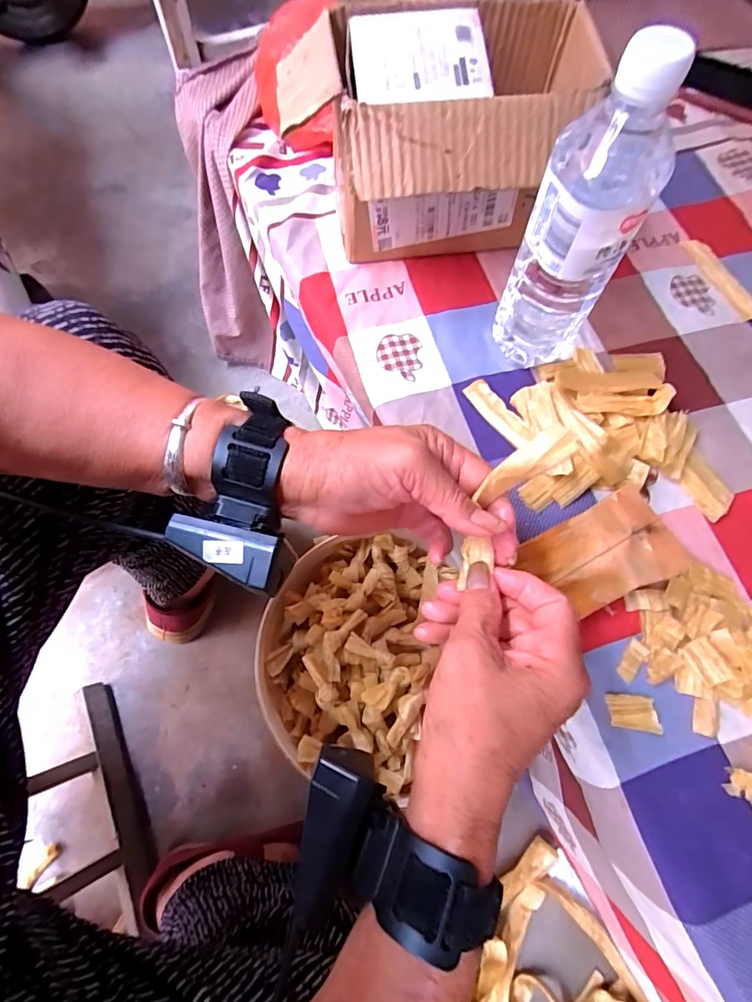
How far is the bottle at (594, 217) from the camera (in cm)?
31.9
